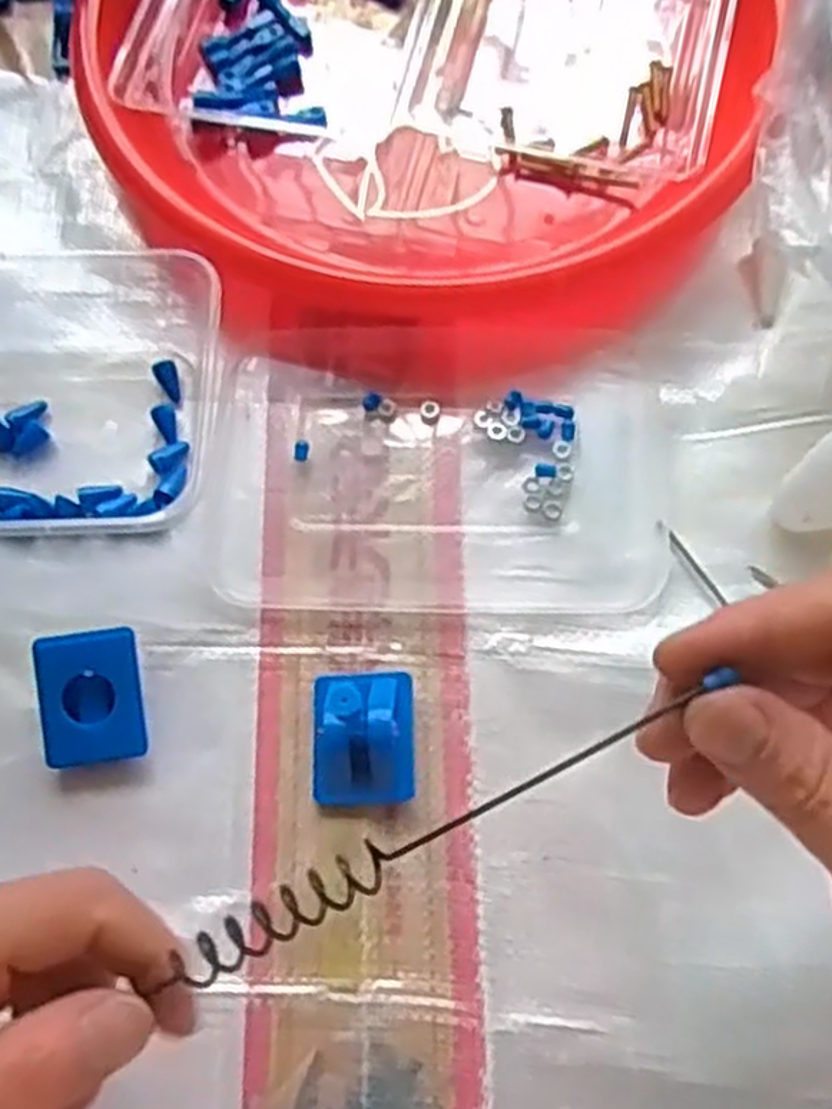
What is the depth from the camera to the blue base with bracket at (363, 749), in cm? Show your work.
Edges: (363, 673), (363, 810)
Real size across the view ≈ 4.6 cm
Size in the image = 810 - 673 = 137 px
Focal length ≈ 1040 px
Depth = focal length · real size / size in the image = 1040 · 4.6 / 137 = 34.9 cm
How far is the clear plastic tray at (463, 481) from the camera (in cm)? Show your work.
Edges: (209, 501), (666, 509)
Real size across the view ≈ 17.5 cm
Size in the image = √((666 - 209)² + (509 - 501)²) = 457 px
Depth = focal length · real size / size in the image = 1040 · 17.5 / 457 = 39.8 cm
